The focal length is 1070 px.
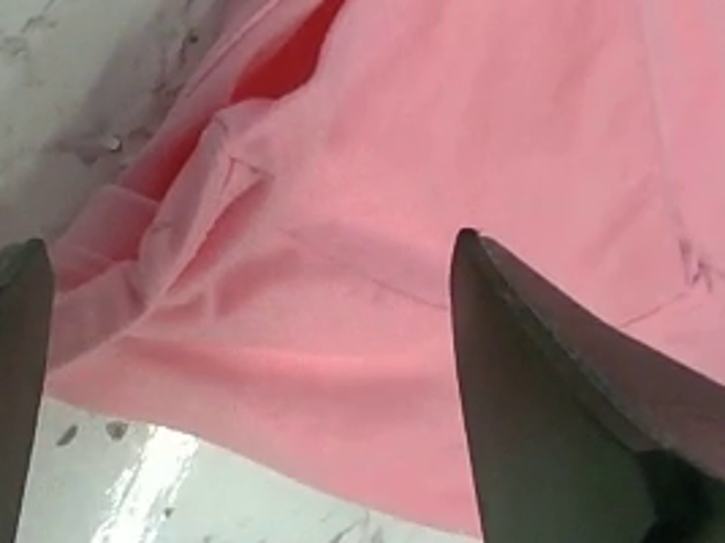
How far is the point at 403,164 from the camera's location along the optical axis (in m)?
0.272

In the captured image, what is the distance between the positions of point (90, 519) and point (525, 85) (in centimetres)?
15.9

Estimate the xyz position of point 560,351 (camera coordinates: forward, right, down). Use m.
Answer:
(0.105, 0.018, 0.007)

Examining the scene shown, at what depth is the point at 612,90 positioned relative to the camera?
12.52 inches

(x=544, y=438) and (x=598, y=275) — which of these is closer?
(x=544, y=438)

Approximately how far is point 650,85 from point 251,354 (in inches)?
6.16

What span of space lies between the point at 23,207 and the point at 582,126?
16.9cm

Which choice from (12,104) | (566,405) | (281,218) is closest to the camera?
(566,405)

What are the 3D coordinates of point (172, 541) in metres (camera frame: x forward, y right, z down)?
(0.258, -0.045, 0.063)

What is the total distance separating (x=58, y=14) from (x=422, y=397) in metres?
0.148

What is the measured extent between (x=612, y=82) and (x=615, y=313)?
0.074m

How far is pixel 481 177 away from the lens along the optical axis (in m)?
0.293

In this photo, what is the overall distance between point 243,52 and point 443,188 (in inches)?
3.19

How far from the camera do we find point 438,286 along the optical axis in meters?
0.290

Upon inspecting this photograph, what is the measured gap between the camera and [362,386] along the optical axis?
28.3 centimetres

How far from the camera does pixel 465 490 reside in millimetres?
320

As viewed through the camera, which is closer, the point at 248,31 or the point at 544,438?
the point at 544,438

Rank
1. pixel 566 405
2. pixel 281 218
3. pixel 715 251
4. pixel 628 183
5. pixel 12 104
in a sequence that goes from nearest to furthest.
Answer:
pixel 566 405 → pixel 12 104 → pixel 281 218 → pixel 628 183 → pixel 715 251

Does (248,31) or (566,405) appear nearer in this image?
(566,405)

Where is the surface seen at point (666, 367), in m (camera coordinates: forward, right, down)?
(0.103, 0.028, 0.008)

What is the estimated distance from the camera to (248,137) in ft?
0.706

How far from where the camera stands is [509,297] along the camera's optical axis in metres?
0.122

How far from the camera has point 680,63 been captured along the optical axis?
1.105 ft
